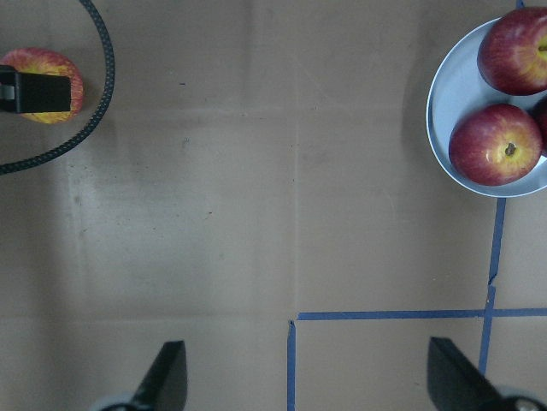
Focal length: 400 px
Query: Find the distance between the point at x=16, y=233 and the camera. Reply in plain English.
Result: The distance from the camera to the point at x=16, y=233 is 0.447 metres.
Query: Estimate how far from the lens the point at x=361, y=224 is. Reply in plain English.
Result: Along the camera's viewing axis, the point at x=361, y=224 is 0.449 metres out.
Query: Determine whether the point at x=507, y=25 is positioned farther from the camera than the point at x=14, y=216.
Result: No
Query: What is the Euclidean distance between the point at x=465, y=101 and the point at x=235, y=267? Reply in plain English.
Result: The straight-line distance between the point at x=465, y=101 and the point at x=235, y=267 is 0.309 metres.
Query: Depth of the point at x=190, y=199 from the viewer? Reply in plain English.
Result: The camera is separated from the point at x=190, y=199 by 0.441 metres.
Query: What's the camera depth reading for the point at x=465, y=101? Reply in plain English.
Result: From the lens, the point at x=465, y=101 is about 0.415 metres away.
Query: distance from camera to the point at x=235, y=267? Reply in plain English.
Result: The distance from the camera to the point at x=235, y=267 is 0.458 metres.
